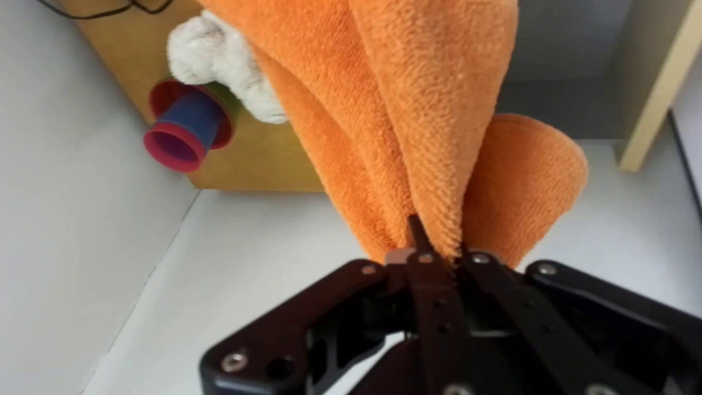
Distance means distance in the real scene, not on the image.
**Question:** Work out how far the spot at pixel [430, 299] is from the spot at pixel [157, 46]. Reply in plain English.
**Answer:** The distance is about 57.8cm.

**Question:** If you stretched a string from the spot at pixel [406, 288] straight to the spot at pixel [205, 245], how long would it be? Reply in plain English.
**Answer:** I get 70.7cm.

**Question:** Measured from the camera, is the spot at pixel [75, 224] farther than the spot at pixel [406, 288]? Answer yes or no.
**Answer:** Yes

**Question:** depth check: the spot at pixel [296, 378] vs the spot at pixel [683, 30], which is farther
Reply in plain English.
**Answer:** It would be the spot at pixel [683, 30].

